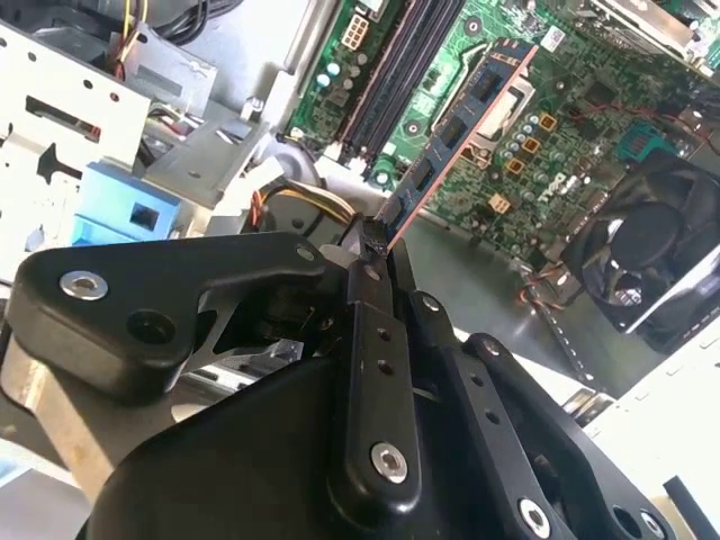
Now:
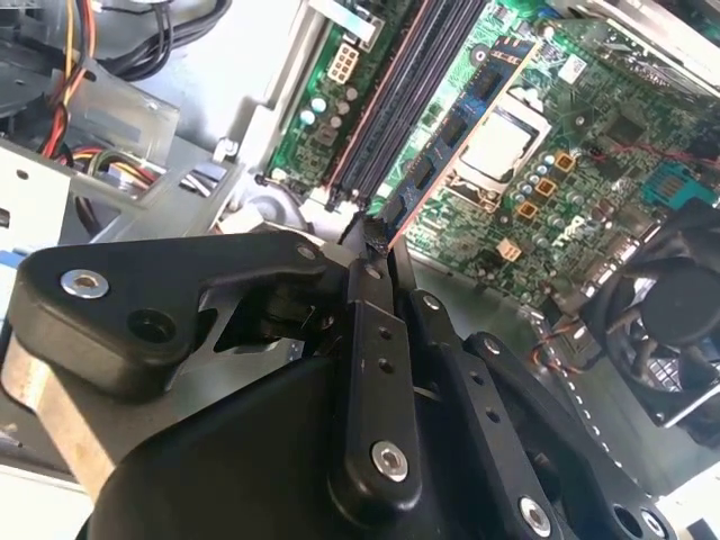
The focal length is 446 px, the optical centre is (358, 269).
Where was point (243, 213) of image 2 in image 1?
[265, 167]
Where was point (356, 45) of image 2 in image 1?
[366, 16]
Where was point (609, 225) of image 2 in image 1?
[587, 180]
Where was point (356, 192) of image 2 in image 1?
[364, 149]
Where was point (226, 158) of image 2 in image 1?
[252, 115]
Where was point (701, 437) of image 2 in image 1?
[657, 344]
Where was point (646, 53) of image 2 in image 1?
[608, 17]
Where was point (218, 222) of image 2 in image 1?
[241, 177]
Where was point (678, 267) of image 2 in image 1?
[643, 206]
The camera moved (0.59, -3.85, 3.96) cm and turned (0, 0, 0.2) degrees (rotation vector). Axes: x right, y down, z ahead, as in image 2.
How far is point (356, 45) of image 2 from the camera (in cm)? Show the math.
Match in image 1: (366, 16)
Lens distortion: small
Corrected for the turn = (366, 16) rotated by (0, 0, -0.2) degrees = (365, 16)
Disparity in y = 16 - 45 = -29 px
Pixels from centre = 16 - 269 = -253 px
Depth = (focal length * move down - pixels from centre * move ahead) / disparity = (446 * (-3.85) - (-253) * 3.96) / (-29) = (-1717.1 - (-1001.88)) / (-29) = -715.22 / (-29) = 24.7 cm
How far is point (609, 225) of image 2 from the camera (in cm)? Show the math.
Match in image 1: (587, 180)
Lens distortion: small
Corrected for the turn = (587, 180) rotated by (0, 0, -0.2) degrees = (587, 179)
Disparity in y = 179 - 225 = -46 px
Pixels from centre = 179 - 269 = -90 px
Depth = (focal length * move down - pixels from centre * move ahead) / disparity = (446 * (-3.85) - (-90) * 3.96) / (-46) = (-1717.1 - (-356.4)) / (-46) = -1360.7 / (-46) = 29.6 cm
